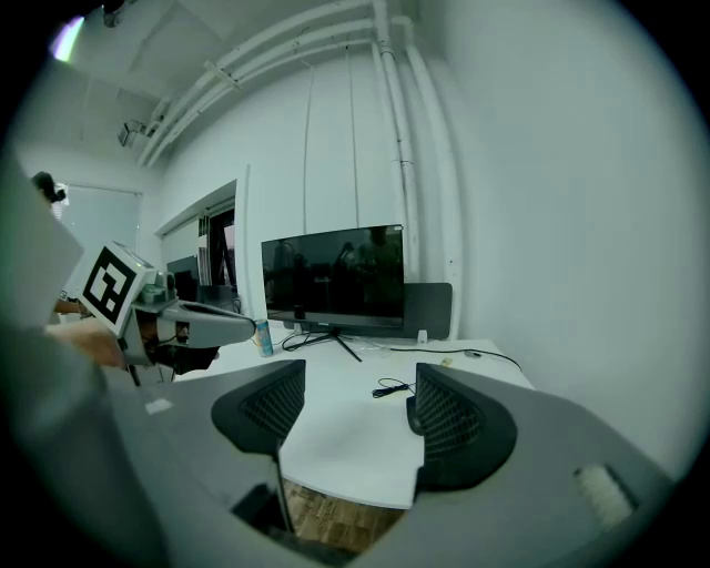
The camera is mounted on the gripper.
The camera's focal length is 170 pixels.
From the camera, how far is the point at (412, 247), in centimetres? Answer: Approx. 68.8 centimetres.
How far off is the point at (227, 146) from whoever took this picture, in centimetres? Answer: Approx. 100.3 centimetres.
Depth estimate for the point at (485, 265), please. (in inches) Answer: Approx. 25.8 inches.
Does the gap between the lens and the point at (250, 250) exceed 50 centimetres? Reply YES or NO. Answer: YES.
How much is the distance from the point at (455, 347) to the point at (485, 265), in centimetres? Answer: Approx. 39.3 centimetres.
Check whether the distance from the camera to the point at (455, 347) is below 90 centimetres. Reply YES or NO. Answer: YES.
